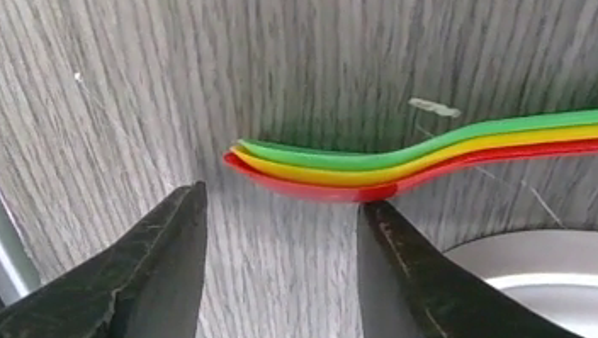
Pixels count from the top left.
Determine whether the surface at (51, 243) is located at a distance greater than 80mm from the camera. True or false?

True

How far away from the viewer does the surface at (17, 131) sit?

~15.2cm

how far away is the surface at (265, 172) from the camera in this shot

~13.6cm

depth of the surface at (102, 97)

~13.9cm

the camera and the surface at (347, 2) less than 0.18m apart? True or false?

True

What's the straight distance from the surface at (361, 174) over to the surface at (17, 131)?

~7.4cm

